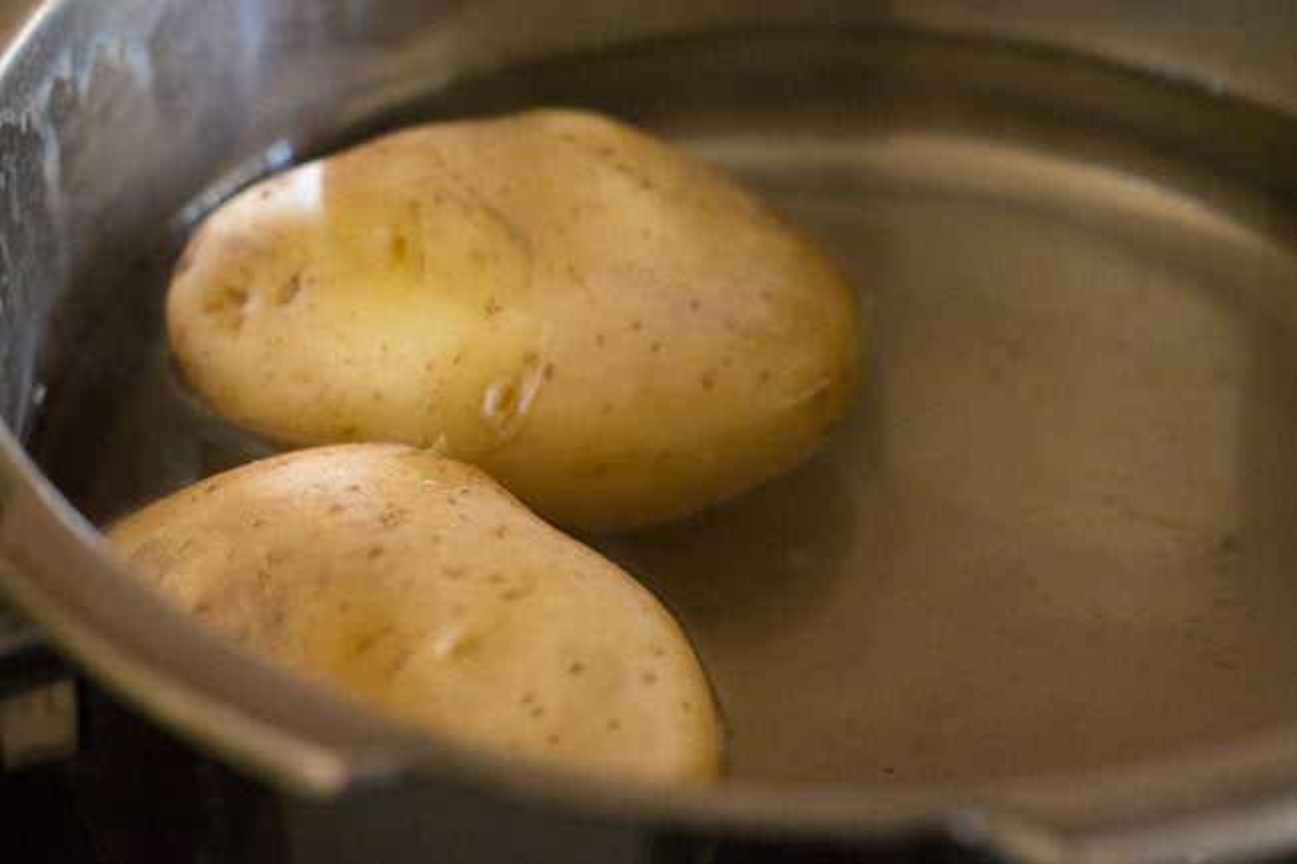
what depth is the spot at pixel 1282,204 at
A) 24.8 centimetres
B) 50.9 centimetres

B

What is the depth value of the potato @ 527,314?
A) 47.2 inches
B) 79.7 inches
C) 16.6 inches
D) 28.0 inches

C

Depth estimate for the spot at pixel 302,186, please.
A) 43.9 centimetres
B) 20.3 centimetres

A

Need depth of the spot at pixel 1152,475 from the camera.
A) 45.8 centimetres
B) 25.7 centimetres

A

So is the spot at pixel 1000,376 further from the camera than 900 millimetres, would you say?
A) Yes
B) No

B

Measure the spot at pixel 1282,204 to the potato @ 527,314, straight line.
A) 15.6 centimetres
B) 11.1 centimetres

A

